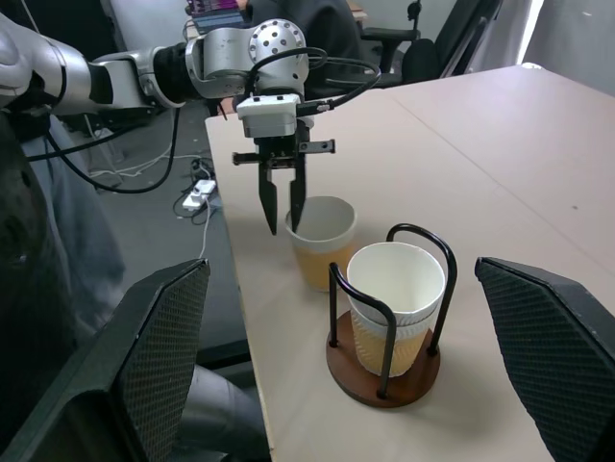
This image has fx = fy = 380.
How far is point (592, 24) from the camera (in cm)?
94.4
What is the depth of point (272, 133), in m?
0.331
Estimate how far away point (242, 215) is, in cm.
52.9
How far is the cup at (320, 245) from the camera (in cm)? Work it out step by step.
Real span ≈ 10.1 cm
Edge pixels: (320, 196), (320, 291)
Apparent span = 291 − 196 = 95 px
Depth = focal length × real span / apparent span = 380 × 10.1 / 95 = 40.4 cm
